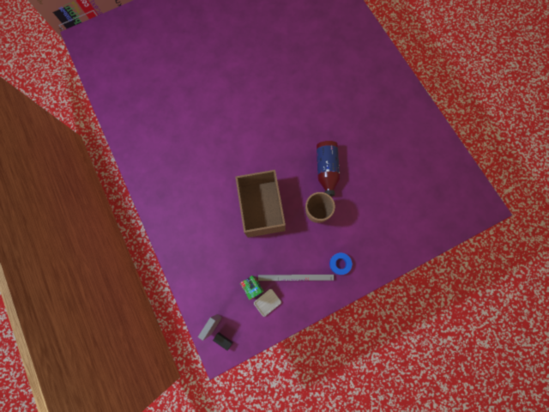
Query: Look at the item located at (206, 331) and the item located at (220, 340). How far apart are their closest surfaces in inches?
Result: about 0.6 in
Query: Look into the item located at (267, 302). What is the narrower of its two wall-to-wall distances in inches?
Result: about 1.8 in
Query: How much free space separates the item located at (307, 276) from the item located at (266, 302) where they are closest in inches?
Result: about 0.9 in
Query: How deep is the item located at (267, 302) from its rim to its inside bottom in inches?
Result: about 0.3 in
